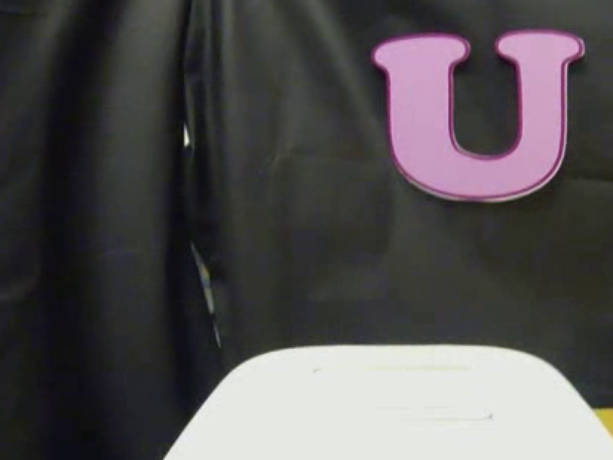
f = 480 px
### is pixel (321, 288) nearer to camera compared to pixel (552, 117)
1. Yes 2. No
2

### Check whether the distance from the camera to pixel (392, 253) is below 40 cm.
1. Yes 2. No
2

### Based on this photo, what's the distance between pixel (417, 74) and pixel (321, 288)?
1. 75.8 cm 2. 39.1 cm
2

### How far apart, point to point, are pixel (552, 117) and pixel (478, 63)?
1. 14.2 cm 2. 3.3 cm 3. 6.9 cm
1

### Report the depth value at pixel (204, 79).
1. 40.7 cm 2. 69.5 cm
2

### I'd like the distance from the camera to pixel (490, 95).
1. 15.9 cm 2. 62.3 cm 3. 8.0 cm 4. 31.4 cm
2

